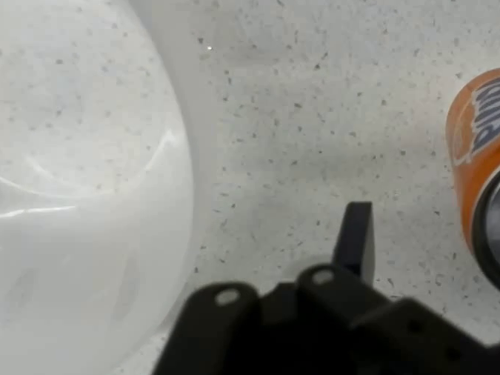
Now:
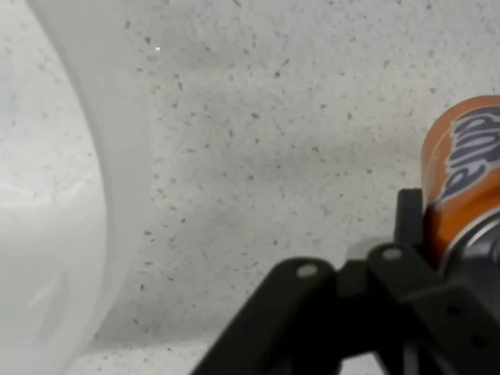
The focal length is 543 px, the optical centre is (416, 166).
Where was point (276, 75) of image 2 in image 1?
[316, 67]
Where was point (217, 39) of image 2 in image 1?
[262, 37]
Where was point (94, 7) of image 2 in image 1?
[152, 12]
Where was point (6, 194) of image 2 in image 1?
[72, 187]
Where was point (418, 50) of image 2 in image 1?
[445, 38]
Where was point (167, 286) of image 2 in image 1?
[218, 268]
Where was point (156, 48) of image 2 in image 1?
[208, 47]
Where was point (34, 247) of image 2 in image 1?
[101, 234]
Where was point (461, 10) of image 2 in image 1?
[483, 0]
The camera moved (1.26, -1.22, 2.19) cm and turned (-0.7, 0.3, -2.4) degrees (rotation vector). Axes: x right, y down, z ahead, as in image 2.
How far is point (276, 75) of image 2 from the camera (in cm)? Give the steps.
Same point in image 1: (316, 67)
Lens distortion: small
With the camera's turn undone = (316, 67) rotated by (0.7, -0.3, 2.4) degrees = (317, 56)
Disparity in x = 317 - 276 = 41 px
Pixels from centre = 317 - 416 = -99 px
Depth = (focal length * move right - pixels from centre * move ahead) / disparity = (543 * 1.26 - (-99) * 2.19) / 41 = (684.18 - (-216.81)) / 41 = 900.99 / 41 = 22.0 cm
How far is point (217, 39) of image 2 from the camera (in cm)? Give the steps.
Same point in image 1: (262, 37)
Lens distortion: small
With the camera's turn undone = (262, 37) rotated by (0.7, -0.3, 2.4) degrees = (264, 23)
Disparity in x = 264 - 217 = 47 px
Pixels from centre = 264 - 416 = -152 px
Depth = (focal length * move right - pixels from centre * move ahead) / disparity = (543 * 1.26 - (-152) * 2.19) / 47 = (684.18 - (-332.88)) / 47 = 1017.06 / 47 = 21.6 cm
